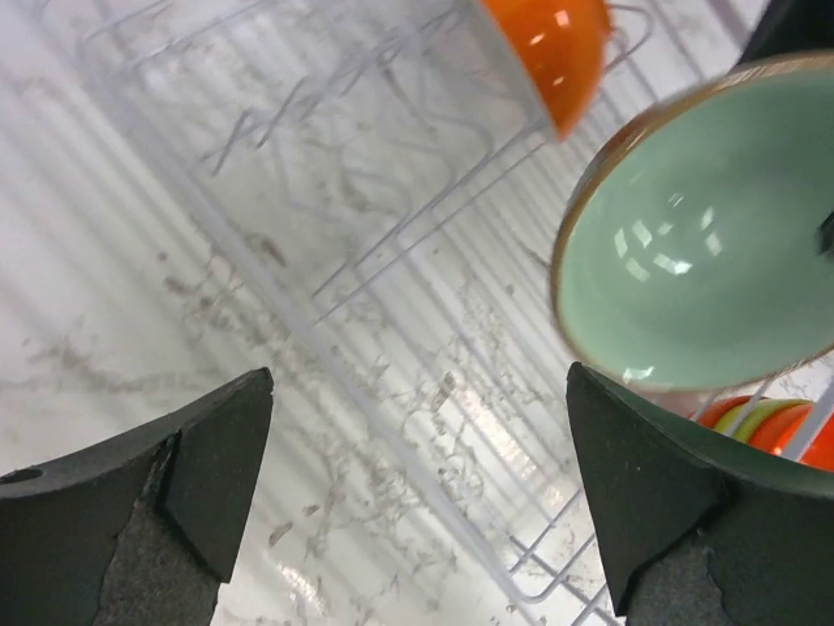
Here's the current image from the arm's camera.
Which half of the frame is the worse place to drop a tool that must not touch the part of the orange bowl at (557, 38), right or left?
right

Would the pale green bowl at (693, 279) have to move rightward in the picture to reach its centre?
no

